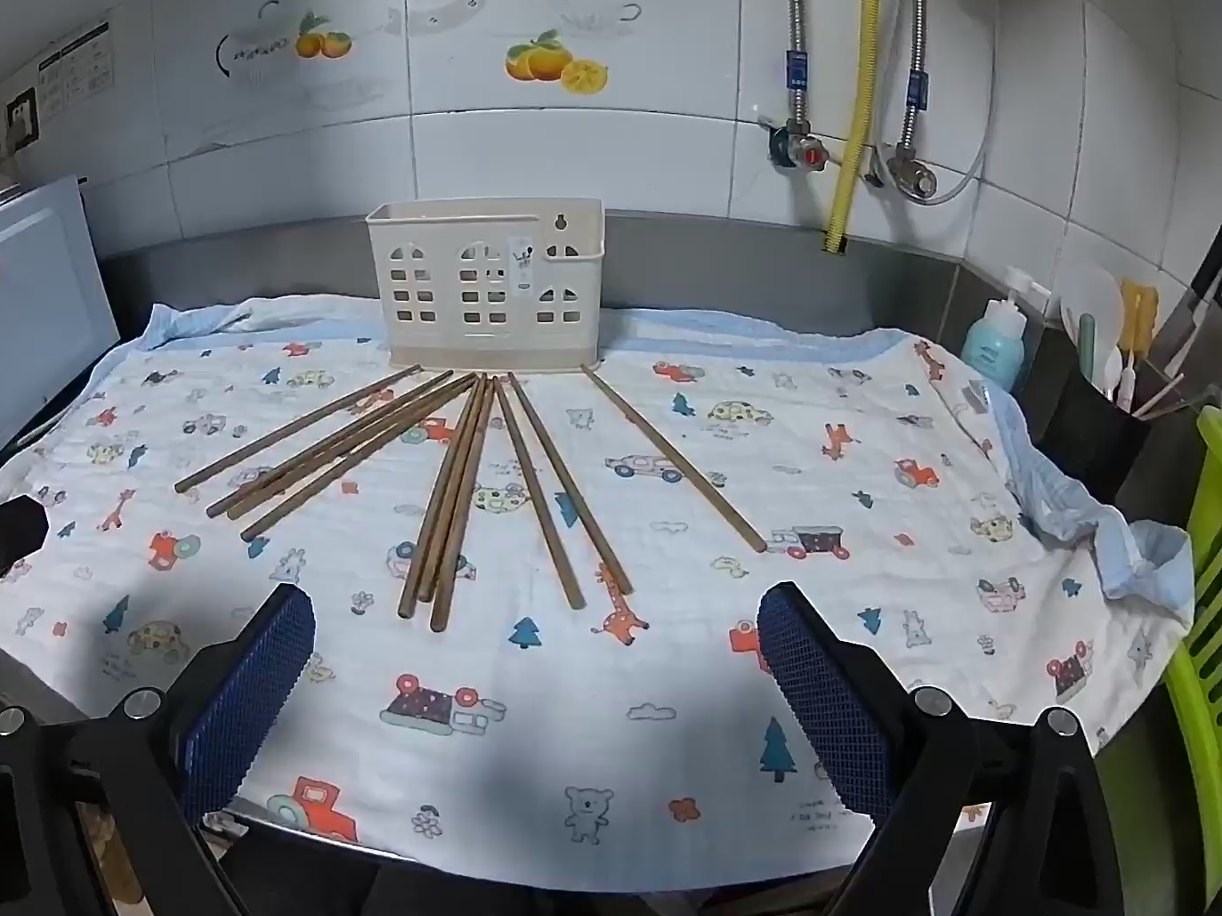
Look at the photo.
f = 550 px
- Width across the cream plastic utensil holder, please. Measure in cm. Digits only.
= 18.9
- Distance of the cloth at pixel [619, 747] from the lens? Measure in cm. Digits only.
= 21.8
